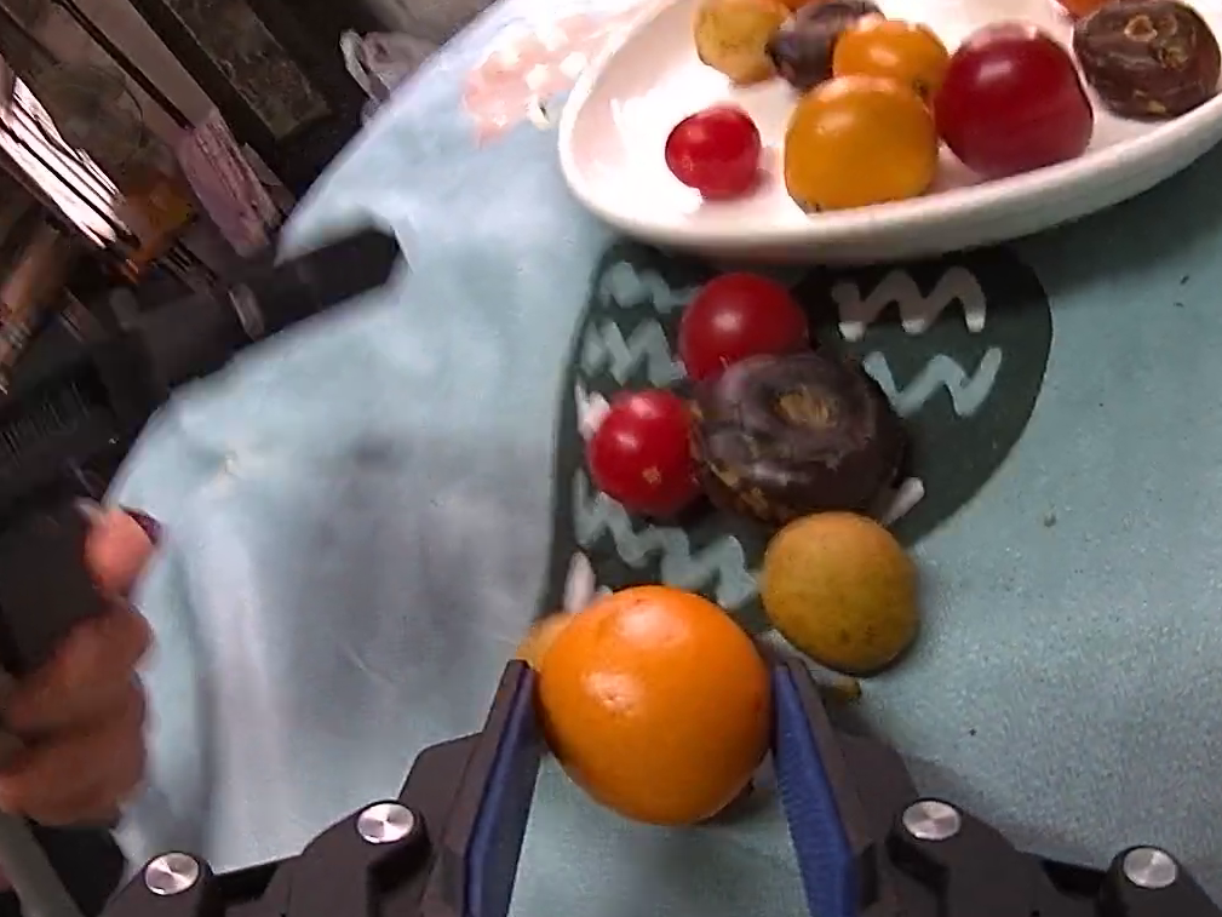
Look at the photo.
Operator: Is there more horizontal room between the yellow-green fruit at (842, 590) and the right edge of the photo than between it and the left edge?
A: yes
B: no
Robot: B
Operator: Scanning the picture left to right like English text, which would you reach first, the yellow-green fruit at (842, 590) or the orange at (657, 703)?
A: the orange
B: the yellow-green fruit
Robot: A
